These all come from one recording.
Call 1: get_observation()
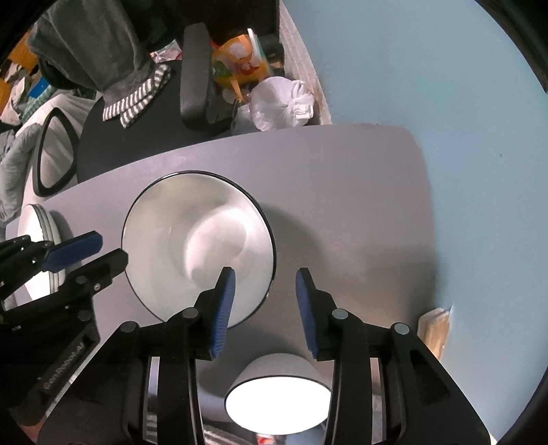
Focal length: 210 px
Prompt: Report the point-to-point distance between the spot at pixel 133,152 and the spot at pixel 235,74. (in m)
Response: approx. 0.435 meters

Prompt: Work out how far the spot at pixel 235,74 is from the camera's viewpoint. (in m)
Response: approx. 0.599 meters

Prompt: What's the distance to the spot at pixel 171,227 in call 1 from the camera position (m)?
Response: approx. 0.168 meters

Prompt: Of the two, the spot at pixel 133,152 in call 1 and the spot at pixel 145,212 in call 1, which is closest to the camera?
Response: the spot at pixel 145,212 in call 1

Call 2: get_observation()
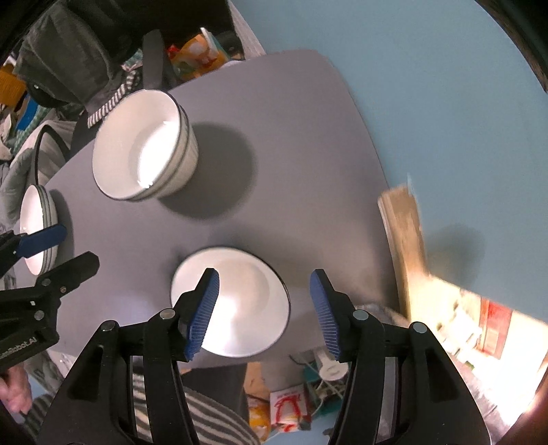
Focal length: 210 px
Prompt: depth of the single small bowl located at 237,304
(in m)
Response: approx. 0.227 meters

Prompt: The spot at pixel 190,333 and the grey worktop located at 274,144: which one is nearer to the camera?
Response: the spot at pixel 190,333

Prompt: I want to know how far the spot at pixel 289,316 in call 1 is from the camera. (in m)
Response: approx. 0.202 meters

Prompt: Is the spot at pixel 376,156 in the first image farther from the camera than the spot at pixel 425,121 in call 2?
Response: yes

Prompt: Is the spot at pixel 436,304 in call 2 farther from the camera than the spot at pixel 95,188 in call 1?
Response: no

